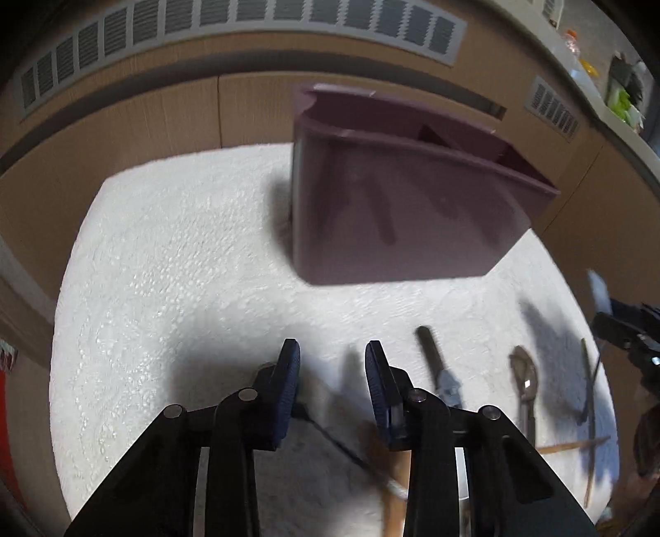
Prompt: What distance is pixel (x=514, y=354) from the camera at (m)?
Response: around 0.160 meters

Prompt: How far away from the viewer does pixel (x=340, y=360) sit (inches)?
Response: around 5.6 inches

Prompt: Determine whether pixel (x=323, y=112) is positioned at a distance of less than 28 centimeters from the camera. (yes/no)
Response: yes

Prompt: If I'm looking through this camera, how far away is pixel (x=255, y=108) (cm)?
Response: around 23.5 centimeters

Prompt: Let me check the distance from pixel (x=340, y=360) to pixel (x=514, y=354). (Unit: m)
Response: around 0.145 meters

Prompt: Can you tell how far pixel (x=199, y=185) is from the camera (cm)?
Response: around 21.2 centimeters

